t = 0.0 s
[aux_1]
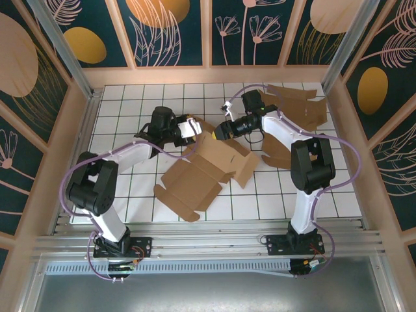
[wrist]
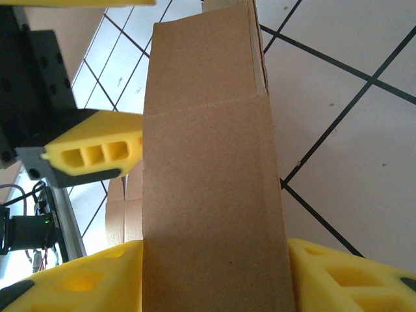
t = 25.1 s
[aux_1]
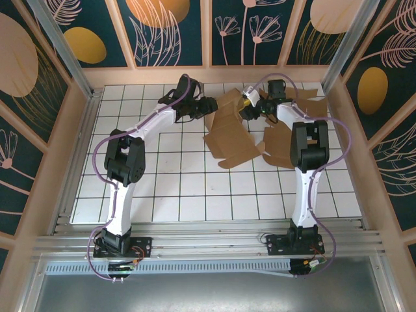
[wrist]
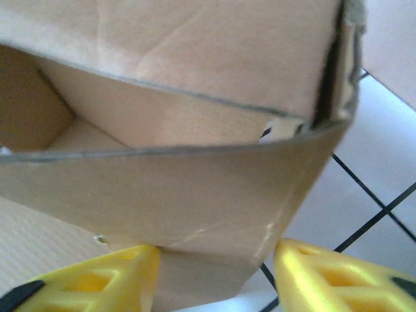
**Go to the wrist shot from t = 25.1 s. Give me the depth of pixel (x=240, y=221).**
I'd estimate 6.7 cm.

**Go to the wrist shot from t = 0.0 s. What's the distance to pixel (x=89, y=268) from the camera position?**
Pixel (x=89, y=268) sits about 7.1 cm away.

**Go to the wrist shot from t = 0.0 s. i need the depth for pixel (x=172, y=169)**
Around 9.2 cm.

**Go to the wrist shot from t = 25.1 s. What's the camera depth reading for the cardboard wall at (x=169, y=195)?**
I'd say 6.0 cm.

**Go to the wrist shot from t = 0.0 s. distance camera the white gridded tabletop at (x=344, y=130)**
It's about 19.0 cm away.

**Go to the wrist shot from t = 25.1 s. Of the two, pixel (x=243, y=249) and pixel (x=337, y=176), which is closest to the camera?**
The nearer one is pixel (x=243, y=249).

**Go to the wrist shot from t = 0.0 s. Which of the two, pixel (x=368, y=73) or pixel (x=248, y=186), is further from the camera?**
Pixel (x=368, y=73) is deeper.

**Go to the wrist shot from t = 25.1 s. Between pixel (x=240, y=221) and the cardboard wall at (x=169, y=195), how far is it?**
About 2.1 cm, straight-line.

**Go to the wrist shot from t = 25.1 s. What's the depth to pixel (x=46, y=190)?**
Roughly 6.7 cm.

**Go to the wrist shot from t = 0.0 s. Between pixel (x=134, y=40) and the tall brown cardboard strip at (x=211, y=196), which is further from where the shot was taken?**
Pixel (x=134, y=40).

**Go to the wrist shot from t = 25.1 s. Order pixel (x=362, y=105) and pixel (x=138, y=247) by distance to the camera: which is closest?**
Pixel (x=138, y=247) is nearer.

